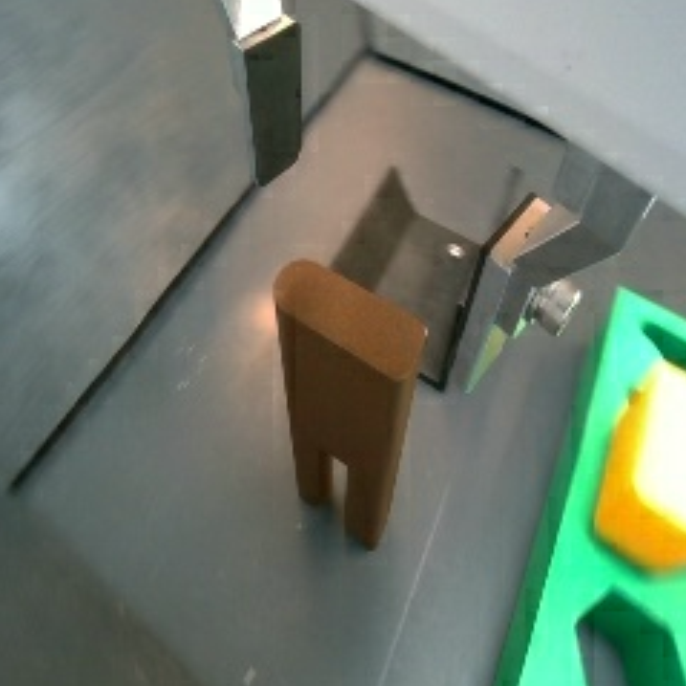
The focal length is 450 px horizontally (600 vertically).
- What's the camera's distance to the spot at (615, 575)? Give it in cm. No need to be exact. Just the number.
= 23
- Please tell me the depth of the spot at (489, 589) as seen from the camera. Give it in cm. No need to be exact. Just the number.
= 28
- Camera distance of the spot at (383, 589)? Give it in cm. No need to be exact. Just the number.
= 28
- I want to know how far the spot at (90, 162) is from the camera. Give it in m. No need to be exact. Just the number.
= 0.34
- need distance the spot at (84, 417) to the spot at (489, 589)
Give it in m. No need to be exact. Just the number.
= 0.29
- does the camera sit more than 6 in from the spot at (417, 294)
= Yes.
